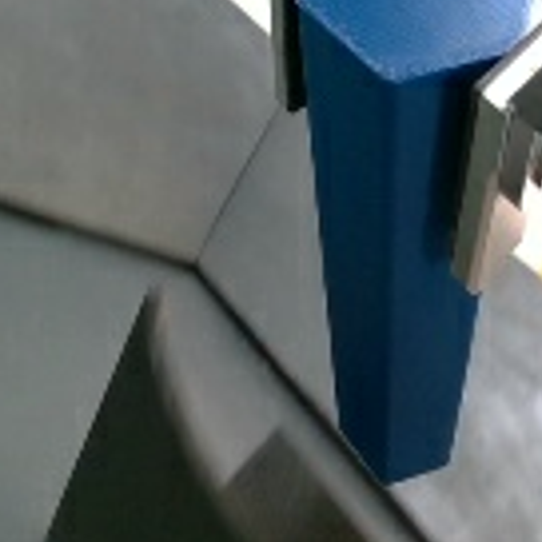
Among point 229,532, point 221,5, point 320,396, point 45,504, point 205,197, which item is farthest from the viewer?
point 221,5

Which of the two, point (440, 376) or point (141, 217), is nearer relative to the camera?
point (440, 376)

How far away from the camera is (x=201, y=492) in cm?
17.9

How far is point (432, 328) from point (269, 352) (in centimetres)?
30.3

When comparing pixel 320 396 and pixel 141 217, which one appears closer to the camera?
pixel 320 396

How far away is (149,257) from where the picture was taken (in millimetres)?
487

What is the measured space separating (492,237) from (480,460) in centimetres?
29.8

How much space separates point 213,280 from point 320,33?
1.267 ft

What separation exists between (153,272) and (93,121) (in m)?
0.089

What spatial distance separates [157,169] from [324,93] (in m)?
0.378

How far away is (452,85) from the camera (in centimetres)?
11.4

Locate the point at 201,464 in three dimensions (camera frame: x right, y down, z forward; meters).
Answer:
(-0.020, 0.042, 0.182)

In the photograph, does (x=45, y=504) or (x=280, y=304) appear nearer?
(x=45, y=504)

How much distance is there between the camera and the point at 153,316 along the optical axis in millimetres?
203

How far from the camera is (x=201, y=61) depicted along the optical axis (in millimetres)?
547

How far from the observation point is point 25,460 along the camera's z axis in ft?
0.796

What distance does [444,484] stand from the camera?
0.381m

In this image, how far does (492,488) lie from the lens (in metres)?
0.376

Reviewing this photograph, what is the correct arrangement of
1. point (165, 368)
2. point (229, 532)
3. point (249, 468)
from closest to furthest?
point (229, 532), point (165, 368), point (249, 468)

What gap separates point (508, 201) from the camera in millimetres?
117

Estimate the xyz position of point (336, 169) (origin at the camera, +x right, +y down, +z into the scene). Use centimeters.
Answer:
(1.5, -1.7, 13.9)

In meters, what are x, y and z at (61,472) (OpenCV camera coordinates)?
(-0.079, 0.058, 0.248)

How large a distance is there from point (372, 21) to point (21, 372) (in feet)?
0.723
